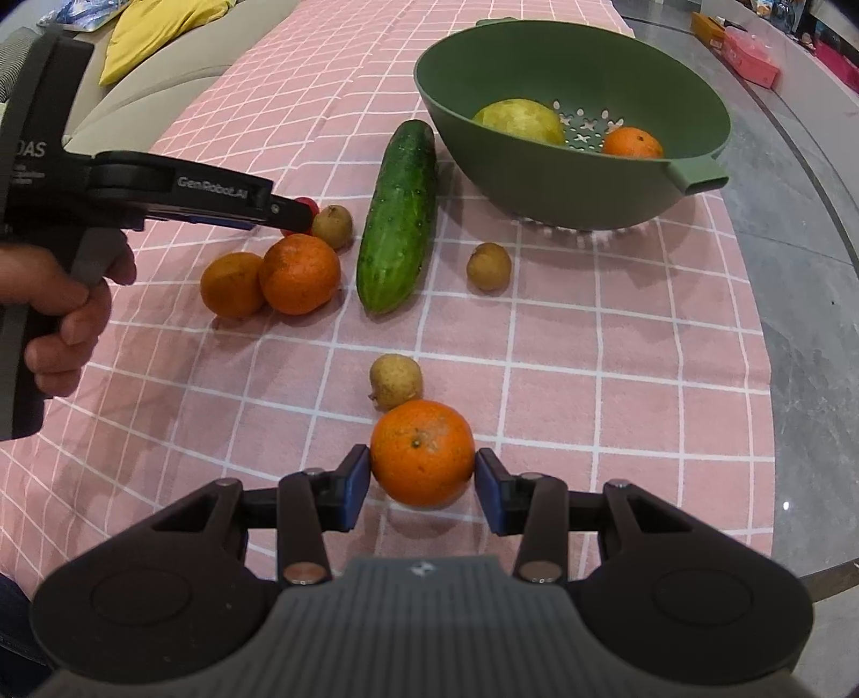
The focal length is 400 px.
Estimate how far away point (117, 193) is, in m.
0.11
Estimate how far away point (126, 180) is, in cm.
11.3
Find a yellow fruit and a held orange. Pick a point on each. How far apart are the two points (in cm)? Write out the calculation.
Yellow fruit: pixel (519, 120), depth ~ 19.2 cm
Held orange: pixel (422, 455), depth ~ 13.1 cm
Gap across the image ~ 17.5 cm
Depth gap = 19.2 - 13.1 = 6.1 cm
Distance = sqrt(gap across the image**2 + depth gap**2) = sqrt(17.5**2 + 6.1**2) = 18.5 cm
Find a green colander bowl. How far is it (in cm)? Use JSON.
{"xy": [692, 177], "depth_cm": 13.4}
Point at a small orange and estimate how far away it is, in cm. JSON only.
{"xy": [632, 144], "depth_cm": 20.7}
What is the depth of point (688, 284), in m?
0.20
